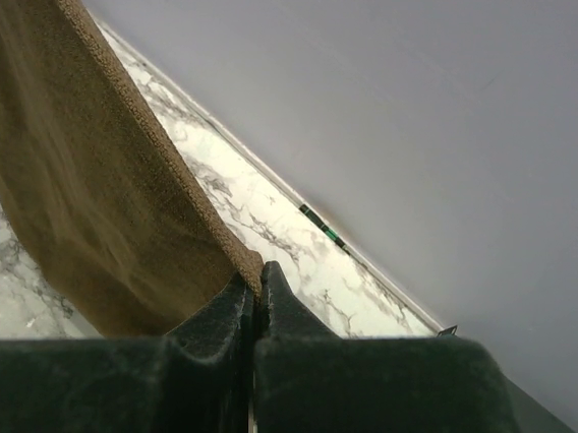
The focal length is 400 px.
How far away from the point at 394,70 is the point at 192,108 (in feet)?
1.195

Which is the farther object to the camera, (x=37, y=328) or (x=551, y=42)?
(x=37, y=328)

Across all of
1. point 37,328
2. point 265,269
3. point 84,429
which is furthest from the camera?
point 37,328

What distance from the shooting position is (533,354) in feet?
1.925

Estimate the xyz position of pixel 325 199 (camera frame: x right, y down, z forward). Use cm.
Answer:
(5.9, -2.8, 65.9)

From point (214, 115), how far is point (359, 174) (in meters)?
0.282

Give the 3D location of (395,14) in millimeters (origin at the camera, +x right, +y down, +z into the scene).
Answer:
(115, -219, 431)

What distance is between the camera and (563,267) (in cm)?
48.4

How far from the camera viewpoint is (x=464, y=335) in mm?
649

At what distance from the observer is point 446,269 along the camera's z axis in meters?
0.593

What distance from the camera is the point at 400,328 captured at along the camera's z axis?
621mm

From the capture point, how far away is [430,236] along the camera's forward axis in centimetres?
57.4

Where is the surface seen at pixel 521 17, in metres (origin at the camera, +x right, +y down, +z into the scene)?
(0.215, -0.184, 0.369)

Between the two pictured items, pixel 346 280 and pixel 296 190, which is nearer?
pixel 346 280

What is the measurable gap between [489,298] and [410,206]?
6.96 inches

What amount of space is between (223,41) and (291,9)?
136 millimetres

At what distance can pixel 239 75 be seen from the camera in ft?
2.003

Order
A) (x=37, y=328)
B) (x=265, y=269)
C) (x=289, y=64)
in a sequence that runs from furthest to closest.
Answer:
(x=289, y=64) → (x=37, y=328) → (x=265, y=269)

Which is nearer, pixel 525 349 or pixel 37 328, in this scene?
pixel 37 328

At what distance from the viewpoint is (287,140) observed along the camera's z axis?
24.85 inches

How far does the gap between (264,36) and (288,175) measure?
22.3cm

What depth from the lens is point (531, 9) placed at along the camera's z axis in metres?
0.362

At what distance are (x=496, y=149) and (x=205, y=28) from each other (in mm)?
441
